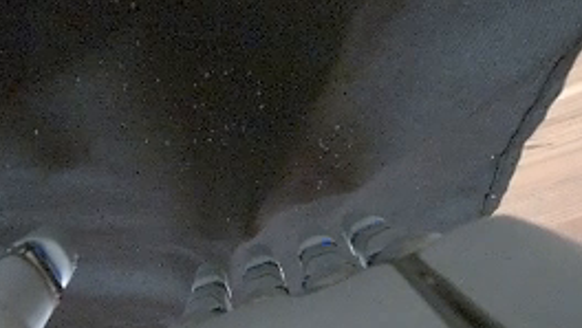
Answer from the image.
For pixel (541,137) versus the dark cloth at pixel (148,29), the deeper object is pixel (541,137).
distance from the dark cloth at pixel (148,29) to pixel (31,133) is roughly 6 cm
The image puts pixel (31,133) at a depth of 15 cm.
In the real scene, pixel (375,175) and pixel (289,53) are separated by 10 cm, point to point.
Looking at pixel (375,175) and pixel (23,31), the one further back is pixel (375,175).
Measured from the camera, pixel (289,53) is 15 cm away.
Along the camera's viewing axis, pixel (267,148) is 19 cm out.
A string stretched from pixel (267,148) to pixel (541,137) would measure 13 cm.
